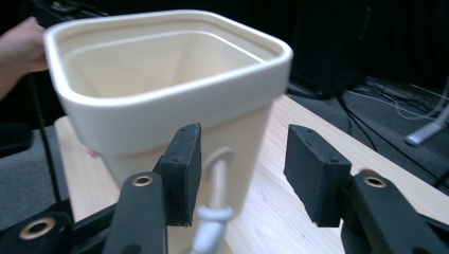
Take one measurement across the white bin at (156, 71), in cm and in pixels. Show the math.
True size ≈ 16.6 cm
Opposite edges: (51, 73), (265, 122)
Size in the image = √((265 − 51)² + (122 − 73)²) = 220 px
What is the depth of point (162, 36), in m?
0.27
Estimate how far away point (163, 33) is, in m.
0.27
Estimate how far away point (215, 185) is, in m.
0.18
